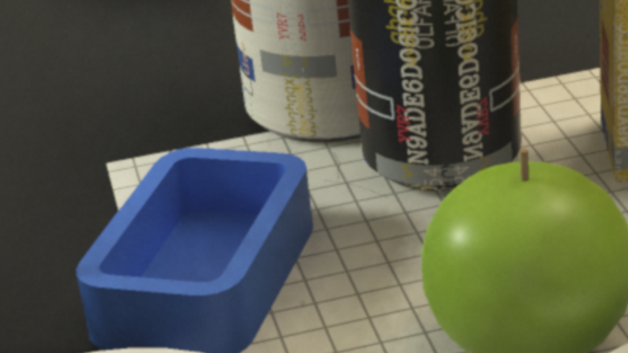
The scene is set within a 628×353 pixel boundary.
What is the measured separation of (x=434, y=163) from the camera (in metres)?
0.586

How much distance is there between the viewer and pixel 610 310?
47.1 cm

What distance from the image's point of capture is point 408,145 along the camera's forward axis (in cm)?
58.5

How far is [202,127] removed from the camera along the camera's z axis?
66.4 cm

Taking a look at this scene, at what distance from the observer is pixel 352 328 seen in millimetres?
526
